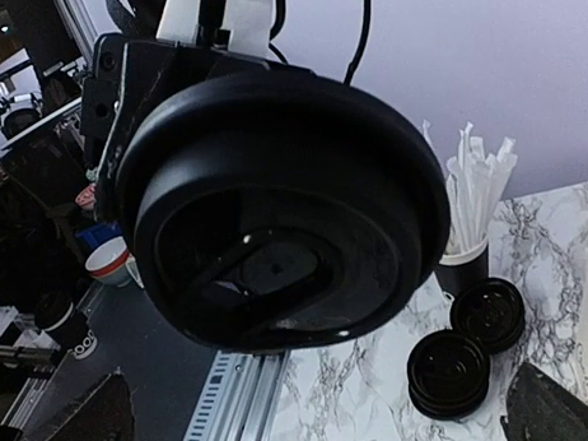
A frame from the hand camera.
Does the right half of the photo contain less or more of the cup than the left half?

more

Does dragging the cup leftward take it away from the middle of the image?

no

